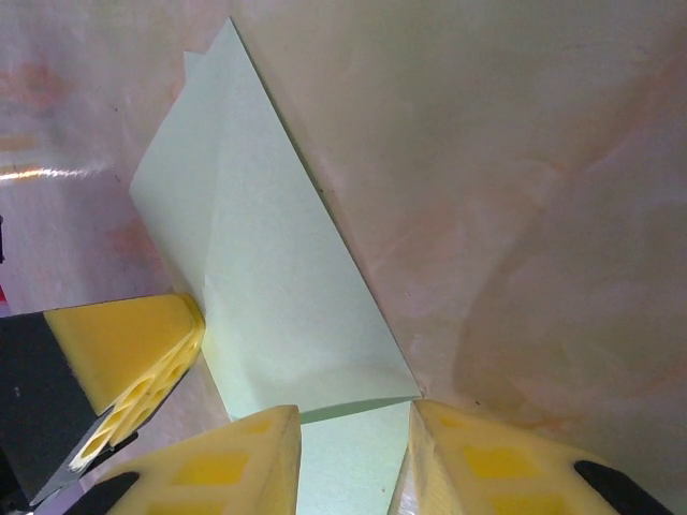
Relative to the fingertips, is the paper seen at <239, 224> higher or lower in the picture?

higher

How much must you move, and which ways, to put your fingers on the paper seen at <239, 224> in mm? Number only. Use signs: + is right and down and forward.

-34, -29, 49

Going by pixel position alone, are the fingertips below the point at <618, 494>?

no

